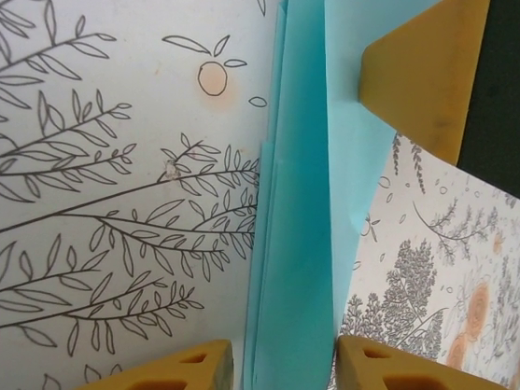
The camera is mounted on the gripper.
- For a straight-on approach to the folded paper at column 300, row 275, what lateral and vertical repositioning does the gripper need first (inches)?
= 0.2 right, 0.3 up
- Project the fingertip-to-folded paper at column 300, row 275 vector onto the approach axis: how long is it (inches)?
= 0.9
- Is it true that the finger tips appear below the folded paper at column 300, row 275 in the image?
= yes
